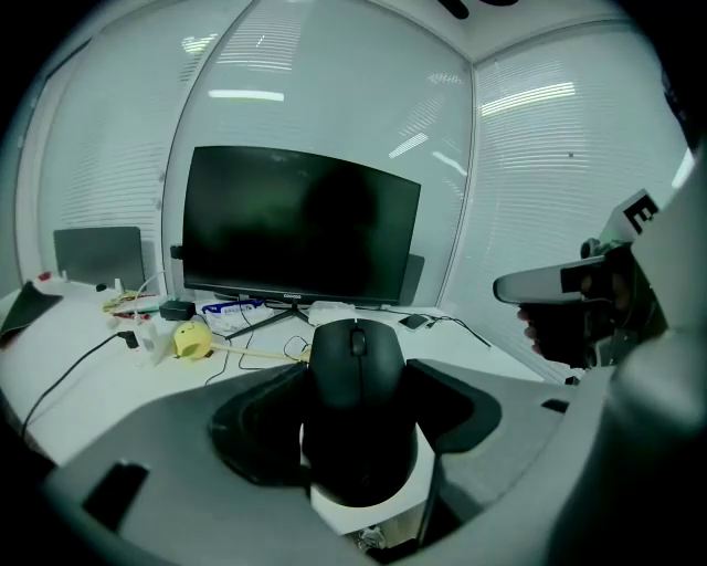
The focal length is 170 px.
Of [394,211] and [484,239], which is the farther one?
[484,239]

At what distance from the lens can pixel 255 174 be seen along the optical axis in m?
0.314

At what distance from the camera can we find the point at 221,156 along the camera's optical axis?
0.905ft

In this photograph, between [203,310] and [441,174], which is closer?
[203,310]

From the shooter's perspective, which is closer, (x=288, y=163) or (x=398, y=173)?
(x=288, y=163)

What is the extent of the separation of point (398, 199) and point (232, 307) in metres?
0.568

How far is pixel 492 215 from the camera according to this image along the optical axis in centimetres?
61.4

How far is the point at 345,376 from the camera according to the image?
0.089 m

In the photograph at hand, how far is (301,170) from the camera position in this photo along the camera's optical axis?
1.114 ft

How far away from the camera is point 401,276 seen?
487 mm

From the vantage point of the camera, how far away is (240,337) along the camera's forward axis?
14.70 inches

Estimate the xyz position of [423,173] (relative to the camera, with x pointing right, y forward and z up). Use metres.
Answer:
(0.293, 0.610, 0.462)

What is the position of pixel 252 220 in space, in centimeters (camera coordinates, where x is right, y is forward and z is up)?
(-24.0, 34.3, 14.2)

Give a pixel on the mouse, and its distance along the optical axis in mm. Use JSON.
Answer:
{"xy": [355, 358], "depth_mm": 95}

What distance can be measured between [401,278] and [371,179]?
0.287m

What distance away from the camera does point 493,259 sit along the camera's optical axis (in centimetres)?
61.7

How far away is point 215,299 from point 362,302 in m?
0.503

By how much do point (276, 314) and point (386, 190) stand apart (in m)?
0.473
